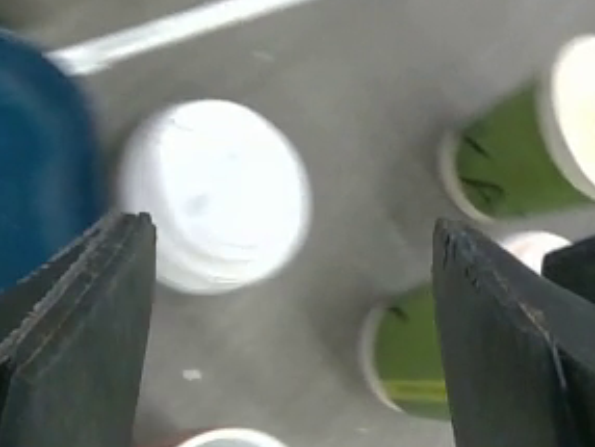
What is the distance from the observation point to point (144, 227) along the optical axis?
14.4 cm

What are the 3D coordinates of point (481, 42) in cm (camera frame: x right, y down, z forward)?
(12.2, -12.0, 53.3)

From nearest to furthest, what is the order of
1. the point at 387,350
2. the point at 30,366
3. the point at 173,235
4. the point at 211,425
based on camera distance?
the point at 30,366, the point at 173,235, the point at 211,425, the point at 387,350

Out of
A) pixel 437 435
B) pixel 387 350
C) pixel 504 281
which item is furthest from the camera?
pixel 437 435

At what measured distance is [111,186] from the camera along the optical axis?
38.3 centimetres

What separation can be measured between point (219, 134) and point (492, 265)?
0.882 feet

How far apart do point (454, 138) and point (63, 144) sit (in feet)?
0.772

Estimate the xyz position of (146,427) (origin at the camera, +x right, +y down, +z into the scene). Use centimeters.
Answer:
(-6.6, 8.9, 37.2)

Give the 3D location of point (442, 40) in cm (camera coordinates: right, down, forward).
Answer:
(9.3, -11.8, 51.4)

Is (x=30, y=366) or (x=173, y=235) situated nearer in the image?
(x=30, y=366)

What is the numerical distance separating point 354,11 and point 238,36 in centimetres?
8.5

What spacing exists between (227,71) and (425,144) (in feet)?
0.435

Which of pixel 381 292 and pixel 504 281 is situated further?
pixel 381 292

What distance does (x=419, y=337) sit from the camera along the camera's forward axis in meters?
0.388

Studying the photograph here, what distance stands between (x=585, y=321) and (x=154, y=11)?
0.359m

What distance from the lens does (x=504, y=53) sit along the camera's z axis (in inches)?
21.32

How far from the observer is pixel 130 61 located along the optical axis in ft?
1.322

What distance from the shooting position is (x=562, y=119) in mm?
390

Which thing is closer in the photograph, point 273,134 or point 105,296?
point 105,296

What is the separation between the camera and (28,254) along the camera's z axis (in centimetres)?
34.0

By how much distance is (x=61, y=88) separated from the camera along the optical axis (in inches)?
13.82

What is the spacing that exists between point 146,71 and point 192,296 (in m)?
0.114

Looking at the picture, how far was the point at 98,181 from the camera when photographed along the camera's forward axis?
35.3cm
